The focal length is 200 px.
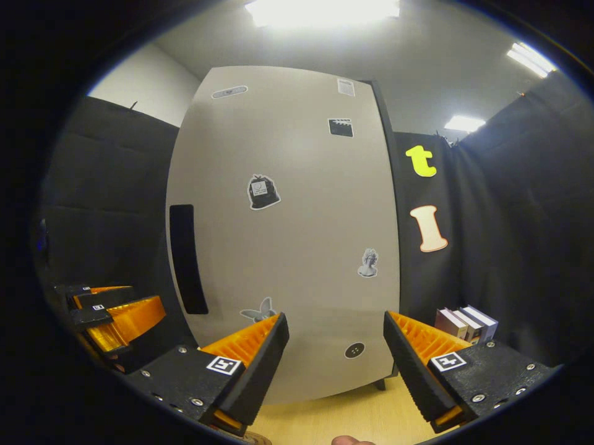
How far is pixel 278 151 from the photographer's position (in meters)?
0.268

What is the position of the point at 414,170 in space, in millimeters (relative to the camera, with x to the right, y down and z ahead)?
(753, -401, 1077)

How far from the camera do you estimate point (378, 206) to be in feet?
1.015

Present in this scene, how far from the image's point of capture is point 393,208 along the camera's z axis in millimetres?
317

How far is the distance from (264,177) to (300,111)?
0.150m

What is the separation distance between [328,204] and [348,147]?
0.399ft

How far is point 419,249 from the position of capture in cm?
87.0

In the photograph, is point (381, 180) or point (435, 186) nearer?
point (381, 180)

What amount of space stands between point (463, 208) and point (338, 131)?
105.2cm

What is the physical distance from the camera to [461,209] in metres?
0.855

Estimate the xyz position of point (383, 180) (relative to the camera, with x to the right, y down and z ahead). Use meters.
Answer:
(0.150, -0.086, 0.317)

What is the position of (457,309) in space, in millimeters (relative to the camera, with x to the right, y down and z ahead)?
(469, 307, 387)

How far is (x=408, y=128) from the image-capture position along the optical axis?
134.6cm

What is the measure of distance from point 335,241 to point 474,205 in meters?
1.084

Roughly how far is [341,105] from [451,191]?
3.611 feet

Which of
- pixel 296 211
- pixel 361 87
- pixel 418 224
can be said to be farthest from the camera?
pixel 418 224

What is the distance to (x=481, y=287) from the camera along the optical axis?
1.997ft

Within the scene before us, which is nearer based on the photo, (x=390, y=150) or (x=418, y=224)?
(x=390, y=150)

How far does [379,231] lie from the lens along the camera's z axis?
305 millimetres

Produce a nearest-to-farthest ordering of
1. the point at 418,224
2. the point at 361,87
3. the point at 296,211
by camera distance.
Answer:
the point at 296,211
the point at 361,87
the point at 418,224

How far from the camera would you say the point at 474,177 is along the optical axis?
0.799 meters

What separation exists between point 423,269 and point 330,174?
86.7 centimetres
